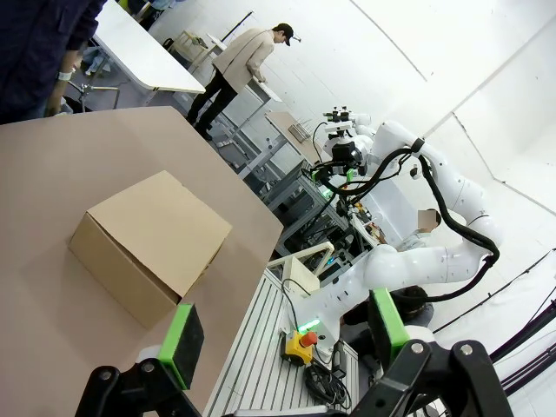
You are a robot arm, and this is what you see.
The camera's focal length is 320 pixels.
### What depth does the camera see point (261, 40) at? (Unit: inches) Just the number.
103.3

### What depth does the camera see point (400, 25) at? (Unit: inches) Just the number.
131.7

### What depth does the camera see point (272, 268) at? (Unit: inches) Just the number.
64.5

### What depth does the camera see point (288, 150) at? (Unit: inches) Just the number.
157.7

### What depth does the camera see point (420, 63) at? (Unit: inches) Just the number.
136.3

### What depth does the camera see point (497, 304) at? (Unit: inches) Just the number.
87.7

